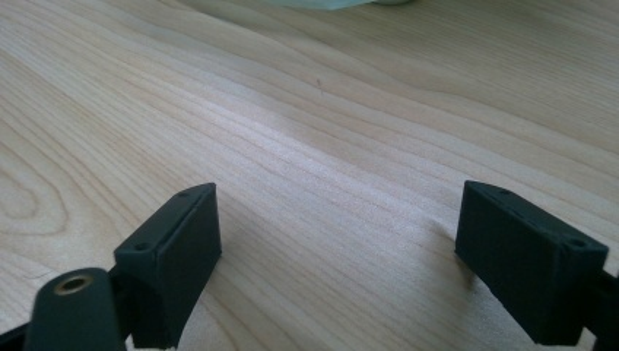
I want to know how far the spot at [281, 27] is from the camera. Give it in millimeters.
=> 160 millimeters
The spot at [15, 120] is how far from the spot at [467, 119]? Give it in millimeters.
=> 188 millimeters
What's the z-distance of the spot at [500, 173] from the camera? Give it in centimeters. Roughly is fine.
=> 12 centimeters
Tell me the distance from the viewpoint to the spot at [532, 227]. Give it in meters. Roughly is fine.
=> 0.06 meters
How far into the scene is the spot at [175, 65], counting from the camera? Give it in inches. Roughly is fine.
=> 6 inches
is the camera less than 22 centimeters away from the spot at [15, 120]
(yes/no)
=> Yes
